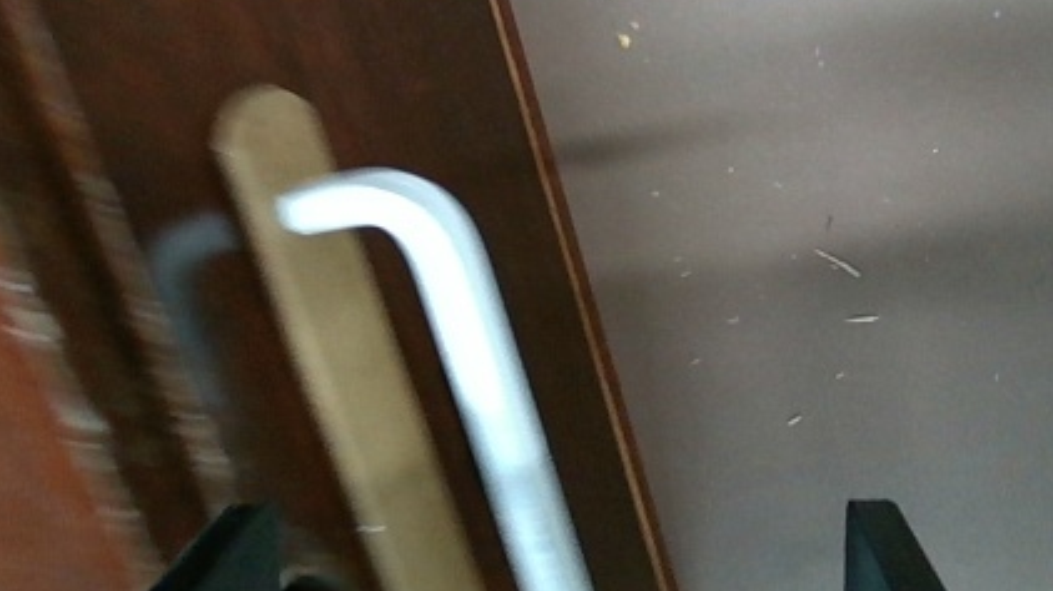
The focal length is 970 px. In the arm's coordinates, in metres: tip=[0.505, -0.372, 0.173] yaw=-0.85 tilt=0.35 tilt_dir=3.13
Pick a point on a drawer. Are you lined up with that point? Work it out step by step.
Drawer: pixel (148, 135)
Going straight down, the gripper lands at: (719, 176)
Offset right in the image ≈ -0.068 m
Offset up in the image ≈ 0.069 m
Image right, in the arm's axes = (cos(yaw), sin(yaw)) = (cos(-0.85), sin(-0.85)) = (0.660, -0.751)
Image up, in the arm's axes = (-sin(yaw), cos(yaw)) = (0.751, 0.660)
Move = offset right × image right + offset up × image up = -0.068 × (0.660, -0.751) + 0.069 × (0.751, 0.660) = (0.007, 0.097) m
Target = tip + move = (0.505, -0.372) + (0.007, 0.097) = (0.512, -0.275) m
Distance to move = √(0.007² + 0.097²) = 0.097 m
Lined up (within 0.02 m)? 0.097 ≥ 0.02, so no
